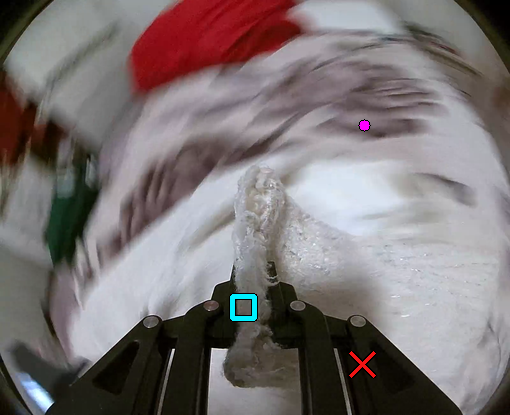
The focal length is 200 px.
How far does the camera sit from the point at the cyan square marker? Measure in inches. Estimated at 3.1 inches.
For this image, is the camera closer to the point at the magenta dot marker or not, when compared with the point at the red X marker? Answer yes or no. no
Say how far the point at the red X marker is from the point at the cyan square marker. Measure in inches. Close to 2.2 inches.
